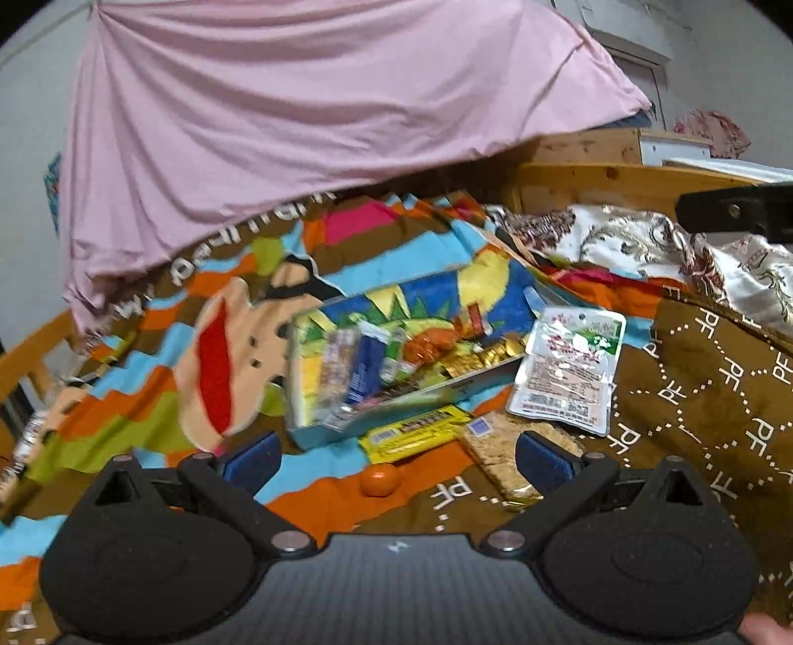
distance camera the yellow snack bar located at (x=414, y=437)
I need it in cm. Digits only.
33.2

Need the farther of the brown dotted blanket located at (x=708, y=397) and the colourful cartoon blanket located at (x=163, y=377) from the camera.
colourful cartoon blanket

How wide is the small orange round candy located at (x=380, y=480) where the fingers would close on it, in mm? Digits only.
35

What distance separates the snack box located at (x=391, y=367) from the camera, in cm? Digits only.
39.6

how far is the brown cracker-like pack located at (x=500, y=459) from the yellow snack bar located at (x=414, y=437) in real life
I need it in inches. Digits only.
3.4

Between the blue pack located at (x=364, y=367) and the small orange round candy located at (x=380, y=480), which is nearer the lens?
small orange round candy

